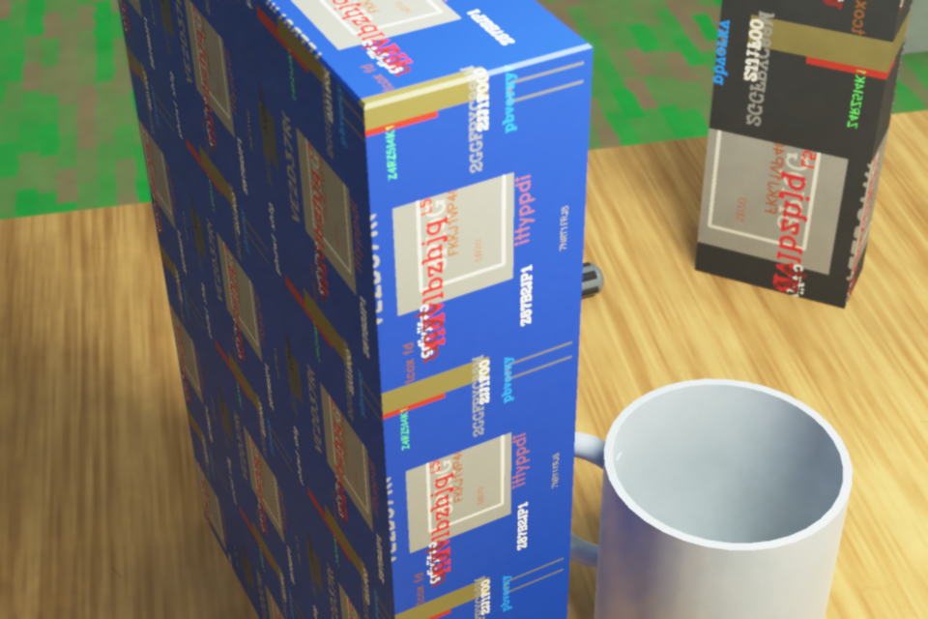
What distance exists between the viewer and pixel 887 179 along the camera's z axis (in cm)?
88.2

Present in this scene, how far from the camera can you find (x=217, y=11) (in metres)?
0.41

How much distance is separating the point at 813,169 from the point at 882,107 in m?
0.05

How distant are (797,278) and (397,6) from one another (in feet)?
1.52

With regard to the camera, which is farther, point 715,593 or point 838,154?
point 838,154

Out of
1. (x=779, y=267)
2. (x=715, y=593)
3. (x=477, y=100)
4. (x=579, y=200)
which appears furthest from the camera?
(x=779, y=267)

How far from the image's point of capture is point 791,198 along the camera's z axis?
76.2 centimetres

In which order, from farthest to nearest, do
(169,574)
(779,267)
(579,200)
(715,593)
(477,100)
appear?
(779,267) > (169,574) > (715,593) > (579,200) > (477,100)

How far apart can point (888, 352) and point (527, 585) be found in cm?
36.4

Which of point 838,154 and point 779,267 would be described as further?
point 779,267

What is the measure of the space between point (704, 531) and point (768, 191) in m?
0.20

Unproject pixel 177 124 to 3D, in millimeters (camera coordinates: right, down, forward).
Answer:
(-94, -60, 496)

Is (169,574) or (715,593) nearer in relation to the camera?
(715,593)

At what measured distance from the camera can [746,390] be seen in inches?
23.23

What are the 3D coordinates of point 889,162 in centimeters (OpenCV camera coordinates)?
(25.1, -8.6, 89.6)

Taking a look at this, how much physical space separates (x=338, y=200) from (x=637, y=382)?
1.307 ft

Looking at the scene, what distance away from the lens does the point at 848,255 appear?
2.514 ft

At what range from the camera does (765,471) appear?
0.61m

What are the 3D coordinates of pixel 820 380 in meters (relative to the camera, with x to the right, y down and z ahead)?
(0.174, 0.035, 0.743)

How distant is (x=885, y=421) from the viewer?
71.9 cm

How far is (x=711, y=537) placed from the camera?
0.64 meters

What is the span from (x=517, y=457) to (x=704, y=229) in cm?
39.9

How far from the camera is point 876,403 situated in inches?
28.71
